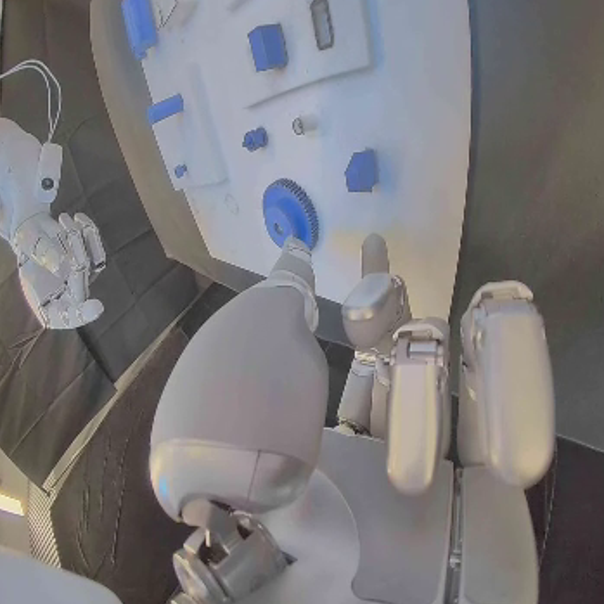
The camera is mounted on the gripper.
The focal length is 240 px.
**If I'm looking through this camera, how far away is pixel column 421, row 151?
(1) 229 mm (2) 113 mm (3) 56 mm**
2

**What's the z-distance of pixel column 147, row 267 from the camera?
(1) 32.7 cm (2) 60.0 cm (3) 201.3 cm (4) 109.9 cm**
4

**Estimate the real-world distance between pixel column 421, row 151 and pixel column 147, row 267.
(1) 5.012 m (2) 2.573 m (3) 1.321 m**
3

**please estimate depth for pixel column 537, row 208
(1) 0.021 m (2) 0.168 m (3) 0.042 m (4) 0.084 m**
4

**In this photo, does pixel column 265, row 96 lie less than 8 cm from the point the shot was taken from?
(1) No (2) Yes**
1

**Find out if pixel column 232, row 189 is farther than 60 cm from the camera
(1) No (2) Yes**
1

